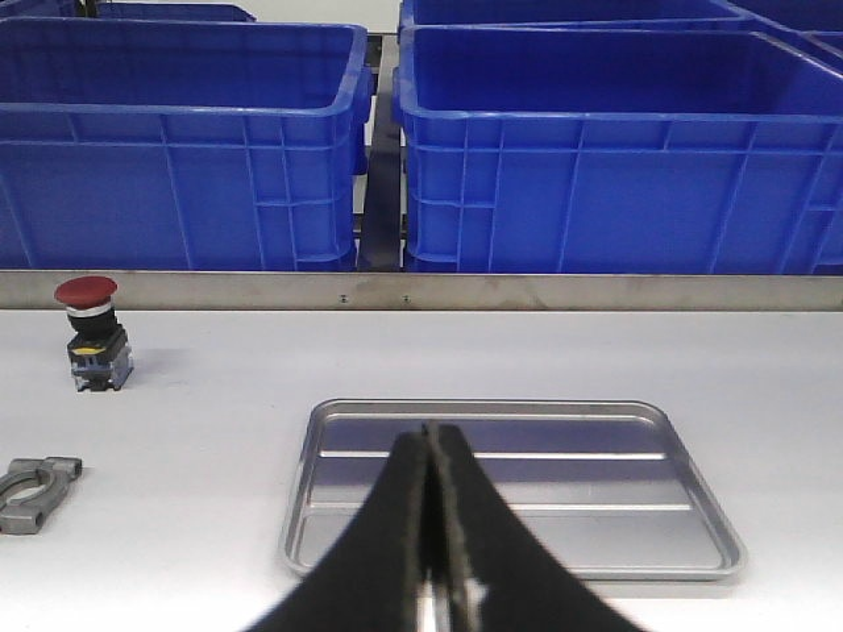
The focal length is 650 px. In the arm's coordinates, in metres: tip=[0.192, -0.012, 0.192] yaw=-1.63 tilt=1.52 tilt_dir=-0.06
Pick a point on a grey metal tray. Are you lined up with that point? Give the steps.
Grey metal tray: at (601, 477)
Where the gripper would land if it went straight down: below the image
Offset right in the image ≈ 0.102 m
Offset up in the image ≈ 0.221 m
Image right, in the arm's axes = (cos(yaw), sin(yaw)) = (cos(-1.63), sin(-1.63)) = (-0.059, -0.998)
Image up, in the arm's axes = (-sin(yaw), cos(yaw)) = (0.998, -0.059)
Move = offset right × image right + offset up × image up = 0.102 × (-0.059, -0.998) + 0.221 × (0.998, -0.059) = (0.215, -0.115) m
Target = tip + move = (0.192, -0.012) + (0.215, -0.115) = (0.407, -0.127) m
Distance to move = √(0.215² + (-0.115)²) = 0.244 m
Lined up (within 0.02 m)? 0.244 ≥ 0.02, so no
